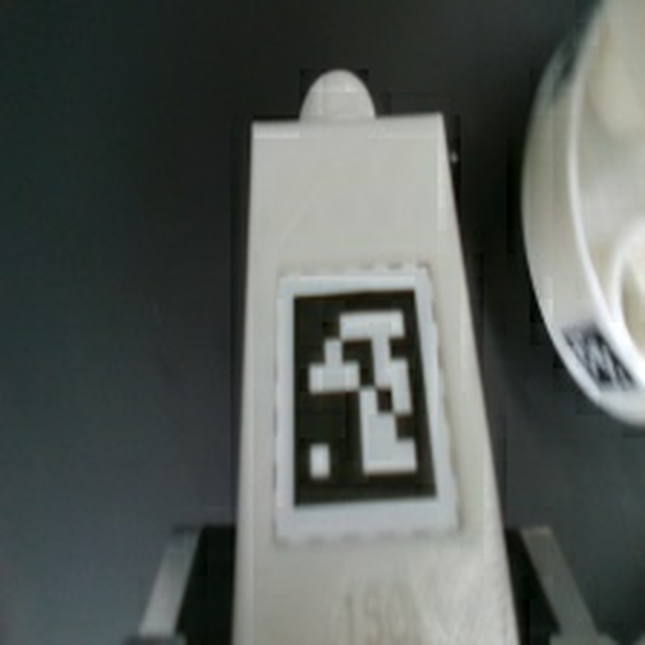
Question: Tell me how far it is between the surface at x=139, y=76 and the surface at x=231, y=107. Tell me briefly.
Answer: Close to 37 mm.

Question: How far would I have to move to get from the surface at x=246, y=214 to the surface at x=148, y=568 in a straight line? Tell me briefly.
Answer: Looks like 83 mm.

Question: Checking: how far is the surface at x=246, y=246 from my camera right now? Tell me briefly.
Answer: Maybe 180 mm.

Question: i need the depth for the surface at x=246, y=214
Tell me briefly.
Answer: I'd estimate 181 mm.

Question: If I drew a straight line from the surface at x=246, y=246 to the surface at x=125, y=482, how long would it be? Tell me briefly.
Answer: roughly 67 mm

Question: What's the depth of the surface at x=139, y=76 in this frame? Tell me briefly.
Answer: The surface at x=139, y=76 sits about 182 mm away.

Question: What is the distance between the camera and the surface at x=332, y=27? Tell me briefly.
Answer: Roughly 191 mm.

